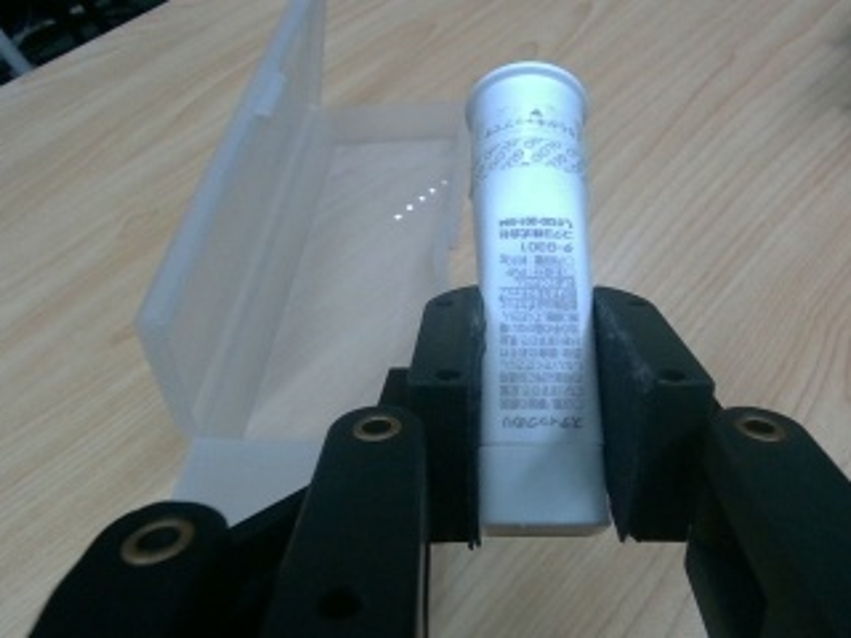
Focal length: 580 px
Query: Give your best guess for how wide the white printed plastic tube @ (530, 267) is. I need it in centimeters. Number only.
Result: 1.9
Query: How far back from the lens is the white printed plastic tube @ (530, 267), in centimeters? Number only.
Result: 10.1
